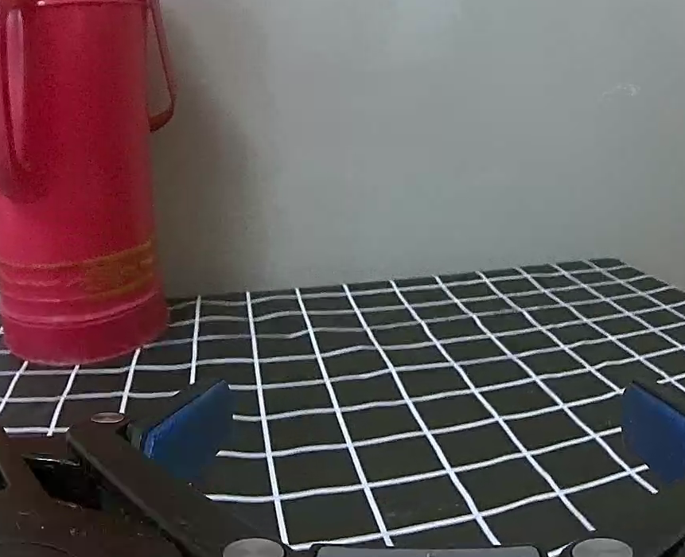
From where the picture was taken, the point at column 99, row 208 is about 41.1 centimeters away.
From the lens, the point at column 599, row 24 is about 58.2 centimeters away.
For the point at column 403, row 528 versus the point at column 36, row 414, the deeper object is the point at column 36, row 414.
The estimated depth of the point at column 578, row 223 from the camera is 64.7 centimeters.
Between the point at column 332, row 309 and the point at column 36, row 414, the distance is 27.2 centimeters.
